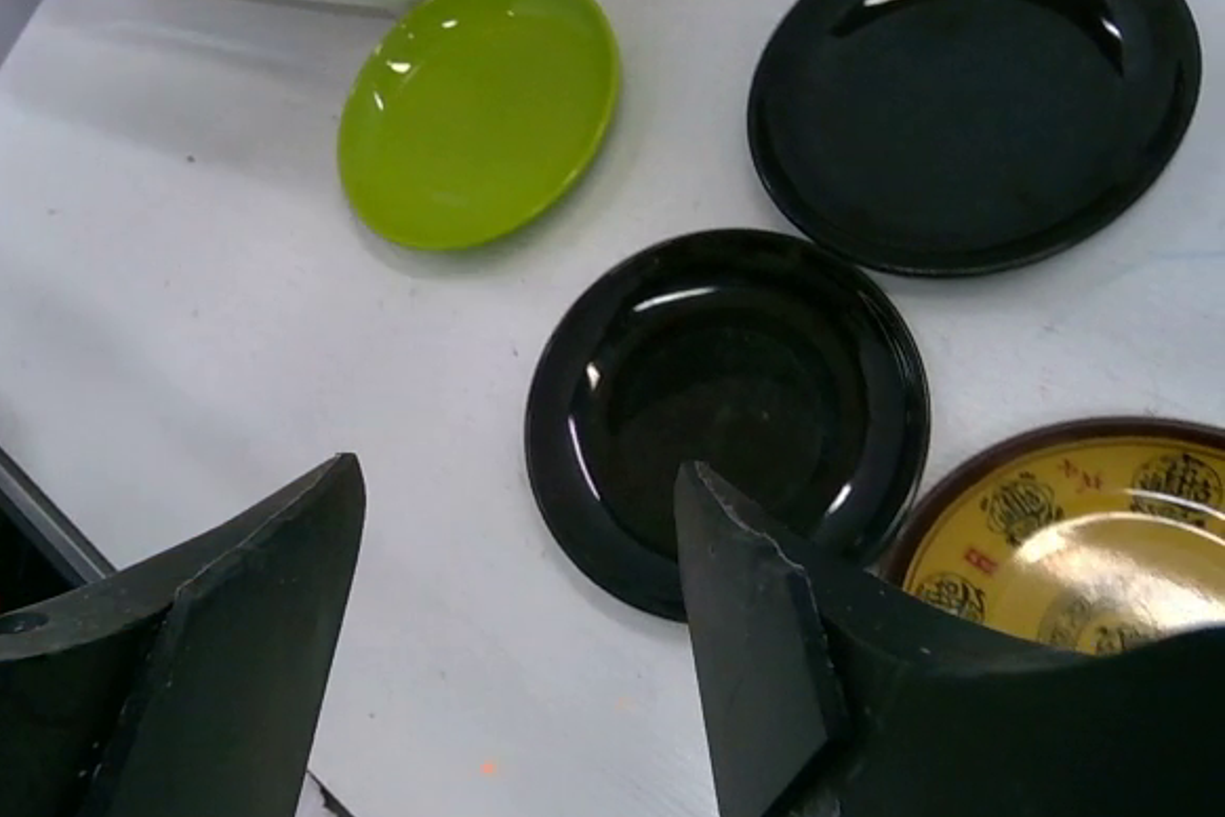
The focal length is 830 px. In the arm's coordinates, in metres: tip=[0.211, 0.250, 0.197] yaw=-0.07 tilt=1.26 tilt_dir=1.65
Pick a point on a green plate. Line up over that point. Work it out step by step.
Green plate: at (478, 108)
Going straight down, the gripper lands at: (732, 583)
Gap right in the image ≈ -0.107 m
Gap up in the image ≈ 0.231 m
Image right, in the arm's axes = (cos(yaw), sin(yaw)) = (cos(-0.07), sin(-0.07)) = (0.998, -0.070)
Image up, in the arm's axes = (-sin(yaw), cos(yaw)) = (0.070, 0.998)
Move = gap right · image right + gap up · image up = -0.107 · (0.998, -0.070) + 0.231 · (0.070, 0.998) = (-0.091, 0.238) m
Target = tip + move = (0.211, 0.250) + (-0.091, 0.238) = (0.120, 0.488) m
Length of the move = √((-0.091)² + 0.238²) = 0.255 m
Lined up before moving (within 0.02 m)? 0.255 ≥ 0.02, so no
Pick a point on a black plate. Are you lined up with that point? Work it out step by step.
Black plate: at (979, 87)
Going straight down, the gripper lands at: (732, 583)
Gap right in the image ≈ 0.108 m
Gap up in the image ≈ 0.177 m
Image right, in the arm's axes = (cos(yaw), sin(yaw)) = (cos(-0.07), sin(-0.07)) = (0.998, -0.070)
Image up, in the arm's axes = (-sin(yaw), cos(yaw)) = (0.070, 0.998)
Move = gap right · image right + gap up · image up = 0.108 · (0.998, -0.070) + 0.177 · (0.070, 0.998) = (0.120, 0.169) m
Target = tip + move = (0.211, 0.250) + (0.120, 0.169) = (0.331, 0.419) m
Length of the move = √(0.120² + 0.169²) = 0.207 m
Lined up (within 0.02 m)? 0.207 ≥ 0.02, so no
